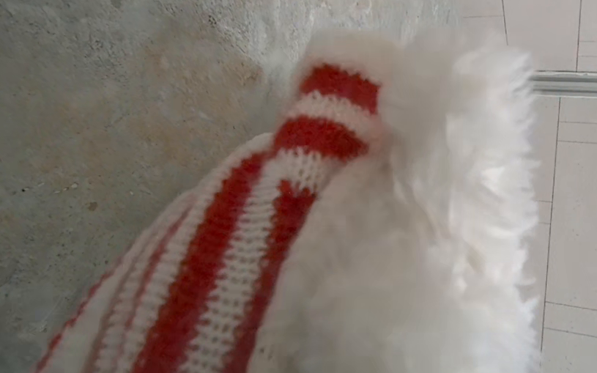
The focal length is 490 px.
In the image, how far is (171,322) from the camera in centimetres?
10.8

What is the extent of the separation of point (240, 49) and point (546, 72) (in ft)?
2.415

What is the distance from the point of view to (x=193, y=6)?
26.6 centimetres

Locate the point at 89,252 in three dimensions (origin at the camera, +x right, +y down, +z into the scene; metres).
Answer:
(-0.083, 0.024, 0.235)

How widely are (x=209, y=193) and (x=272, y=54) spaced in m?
0.222

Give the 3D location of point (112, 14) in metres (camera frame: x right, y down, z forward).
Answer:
(-0.076, -0.069, 0.228)

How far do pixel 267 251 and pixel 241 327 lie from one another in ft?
0.047

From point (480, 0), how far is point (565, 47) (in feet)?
0.592

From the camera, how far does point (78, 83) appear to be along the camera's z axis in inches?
8.66

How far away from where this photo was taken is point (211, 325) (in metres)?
0.104

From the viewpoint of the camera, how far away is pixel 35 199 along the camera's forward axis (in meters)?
0.213

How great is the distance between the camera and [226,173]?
12.3 centimetres

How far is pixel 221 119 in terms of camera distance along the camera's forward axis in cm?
29.4

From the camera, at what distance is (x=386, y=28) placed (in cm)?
49.1

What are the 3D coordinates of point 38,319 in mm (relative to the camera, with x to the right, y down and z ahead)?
(-94, 45, 220)

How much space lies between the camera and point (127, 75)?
0.238 meters

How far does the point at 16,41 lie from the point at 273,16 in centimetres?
16.0
